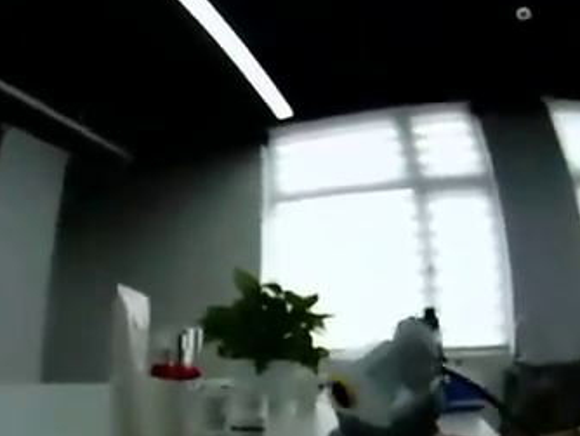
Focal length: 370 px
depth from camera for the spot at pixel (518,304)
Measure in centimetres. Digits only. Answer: 207.0
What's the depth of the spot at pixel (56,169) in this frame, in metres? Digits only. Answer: 2.865
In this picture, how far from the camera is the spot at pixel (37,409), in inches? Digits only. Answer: 20.6
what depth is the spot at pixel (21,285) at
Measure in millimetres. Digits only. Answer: 2315
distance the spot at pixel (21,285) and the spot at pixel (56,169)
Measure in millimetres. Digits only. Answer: 1135
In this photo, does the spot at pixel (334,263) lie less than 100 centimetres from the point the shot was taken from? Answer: no
